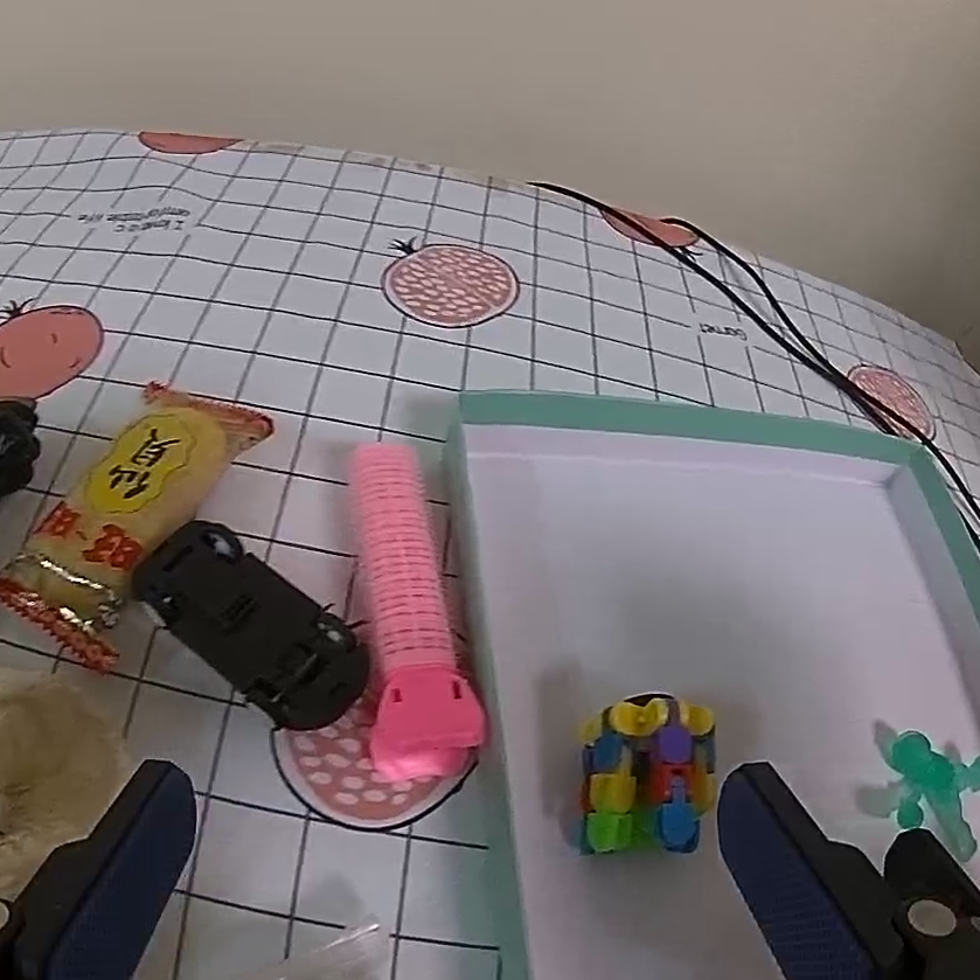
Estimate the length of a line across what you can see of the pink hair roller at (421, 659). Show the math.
Real size ≈ 10.5 cm
Edges: (407, 446), (430, 777)
Size in the image = √((430 − 407)² + (777 − 446)²) = 332 px
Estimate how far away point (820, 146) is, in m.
0.369
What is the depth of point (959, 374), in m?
0.394
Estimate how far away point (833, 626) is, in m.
0.256
